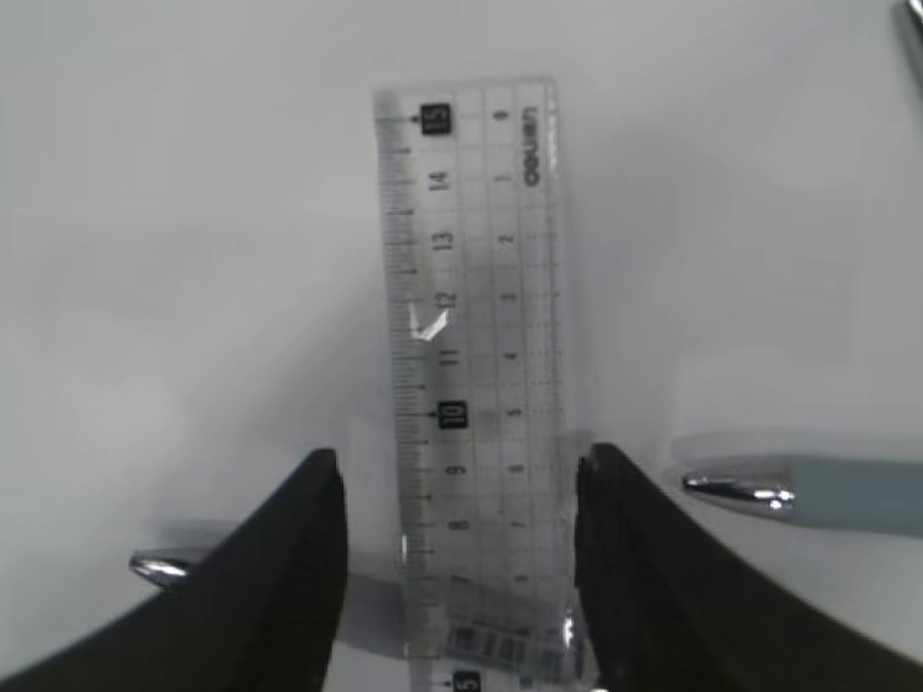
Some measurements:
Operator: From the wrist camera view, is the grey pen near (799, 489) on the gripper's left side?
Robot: no
